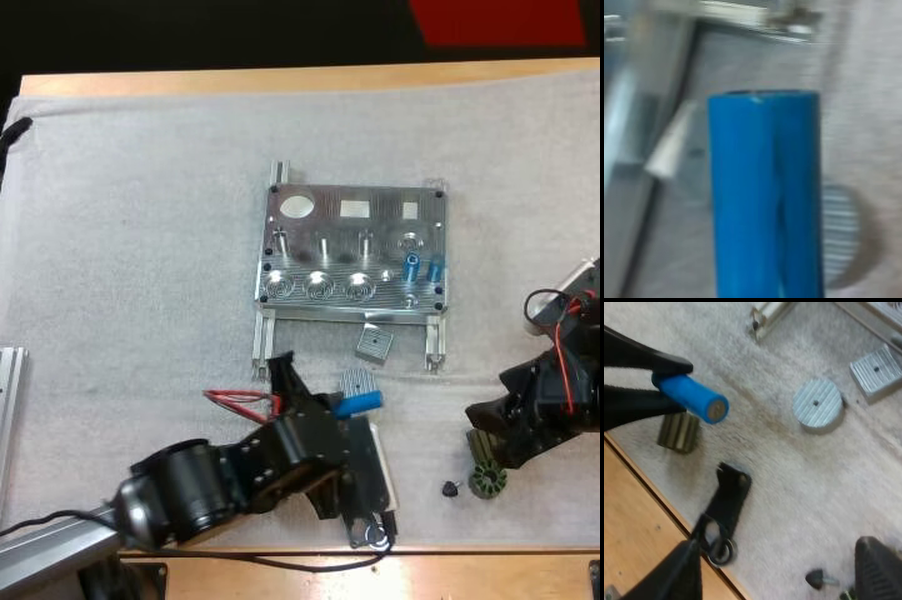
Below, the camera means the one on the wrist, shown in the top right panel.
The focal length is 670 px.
What's the distance from my viewpoint to the blue cylinder @ (768, 246)?
A: 3 centimeters
B: 9 centimeters
C: 1 centimeter
D: 5 centimeters
B: 9 centimeters
Figure out the depth difference between the spot at (650, 197) and the closer spot at (799, 183)
A: 48 centimeters
B: 14 centimeters
C: 90 centimeters
D: 26 centimeters
D: 26 centimeters
How far does the camera sit from the spot at (894, 169)?
A: 30 centimeters
B: 20 centimeters
A: 30 centimeters
Report the depth value at the spot at (719, 198).
A: 37 centimeters
B: 19 centimeters
C: 9 centimeters
C: 9 centimeters
Can you tell how far the spot at (703, 169) is from the camera?
A: 31 centimeters
B: 57 centimeters
A: 31 centimeters
